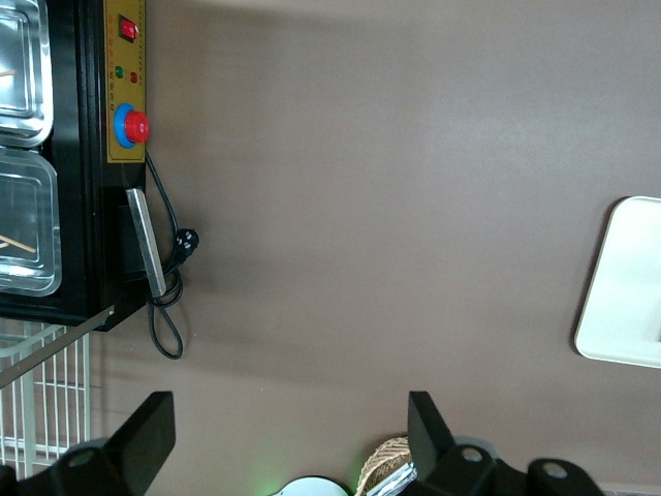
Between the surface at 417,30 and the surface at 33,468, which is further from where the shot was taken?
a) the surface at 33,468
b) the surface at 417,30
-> a
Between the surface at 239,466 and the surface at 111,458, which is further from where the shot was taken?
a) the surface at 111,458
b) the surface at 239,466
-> b
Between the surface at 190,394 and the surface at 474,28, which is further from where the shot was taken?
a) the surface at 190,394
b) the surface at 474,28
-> a
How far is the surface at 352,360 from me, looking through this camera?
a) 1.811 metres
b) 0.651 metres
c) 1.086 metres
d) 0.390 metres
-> b
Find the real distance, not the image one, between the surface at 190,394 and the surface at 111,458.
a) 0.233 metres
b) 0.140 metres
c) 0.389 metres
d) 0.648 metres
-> d
